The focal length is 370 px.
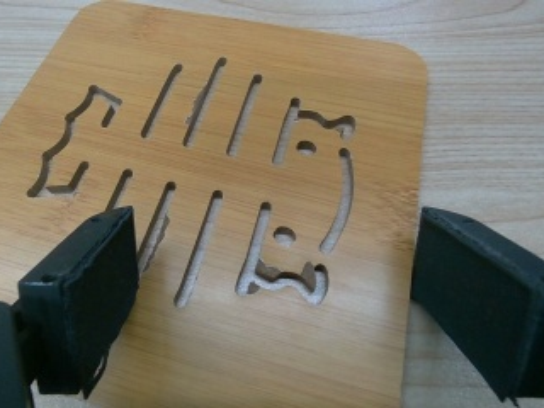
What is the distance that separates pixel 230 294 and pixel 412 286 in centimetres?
4.4

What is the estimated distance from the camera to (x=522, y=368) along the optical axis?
6.4 cm

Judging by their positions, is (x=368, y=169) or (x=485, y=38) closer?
(x=368, y=169)

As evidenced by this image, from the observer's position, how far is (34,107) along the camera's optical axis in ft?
0.37

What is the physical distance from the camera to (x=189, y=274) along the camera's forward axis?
9.0cm

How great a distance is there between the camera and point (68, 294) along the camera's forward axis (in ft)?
0.18

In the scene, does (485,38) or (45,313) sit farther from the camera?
(485,38)

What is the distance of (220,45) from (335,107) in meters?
0.05

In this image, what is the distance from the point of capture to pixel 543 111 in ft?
0.44

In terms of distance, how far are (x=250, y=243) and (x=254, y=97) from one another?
0.173 ft

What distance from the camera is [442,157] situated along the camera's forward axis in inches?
4.89

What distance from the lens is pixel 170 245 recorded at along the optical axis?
92 millimetres

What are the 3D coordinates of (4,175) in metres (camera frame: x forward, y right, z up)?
(0.098, -0.076, 0.008)

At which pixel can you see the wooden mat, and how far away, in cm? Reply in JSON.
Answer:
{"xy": [223, 211], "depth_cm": 9.7}

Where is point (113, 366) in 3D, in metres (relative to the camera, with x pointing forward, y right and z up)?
(0.079, -0.035, -0.036)

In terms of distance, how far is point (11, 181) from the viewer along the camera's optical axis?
0.10m

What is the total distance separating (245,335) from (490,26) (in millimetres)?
152

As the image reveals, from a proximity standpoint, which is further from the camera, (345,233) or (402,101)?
(402,101)
